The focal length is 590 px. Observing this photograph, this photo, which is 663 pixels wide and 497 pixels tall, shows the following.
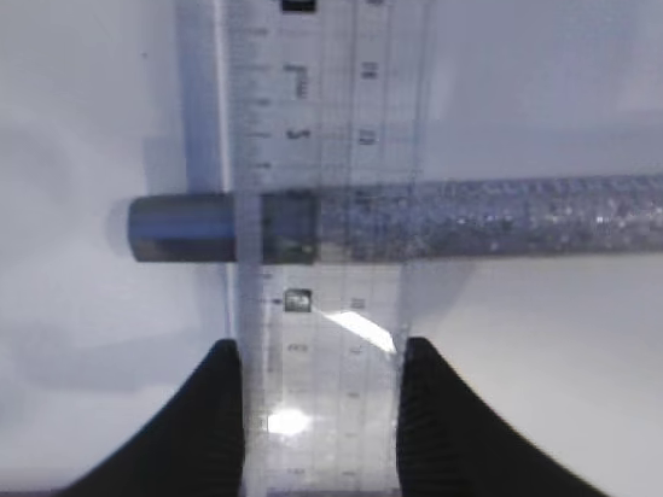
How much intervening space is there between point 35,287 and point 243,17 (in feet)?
0.227

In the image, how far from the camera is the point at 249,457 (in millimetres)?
127

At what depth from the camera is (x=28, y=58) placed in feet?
0.328

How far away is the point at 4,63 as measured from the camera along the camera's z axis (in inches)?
3.95

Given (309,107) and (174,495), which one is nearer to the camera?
(174,495)

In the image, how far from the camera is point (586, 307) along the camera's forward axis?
0.124m

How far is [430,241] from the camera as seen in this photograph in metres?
0.104

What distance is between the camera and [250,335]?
11.4 centimetres

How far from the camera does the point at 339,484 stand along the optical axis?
0.434 feet

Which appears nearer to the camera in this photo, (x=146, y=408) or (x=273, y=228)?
(x=273, y=228)

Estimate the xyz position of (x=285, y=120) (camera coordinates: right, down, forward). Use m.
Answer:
(-0.008, -0.022, 0.100)

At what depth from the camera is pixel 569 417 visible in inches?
5.40

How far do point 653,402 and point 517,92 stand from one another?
80mm

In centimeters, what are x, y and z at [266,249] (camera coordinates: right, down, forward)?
(-1.2, 0.0, 10.5)

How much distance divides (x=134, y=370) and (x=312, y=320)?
4.5cm

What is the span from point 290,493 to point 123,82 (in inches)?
3.62

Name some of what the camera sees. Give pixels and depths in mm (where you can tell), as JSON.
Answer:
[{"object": "silver glitter pen", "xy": [465, 216], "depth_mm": 102}, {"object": "clear ruler", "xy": [318, 183]}]
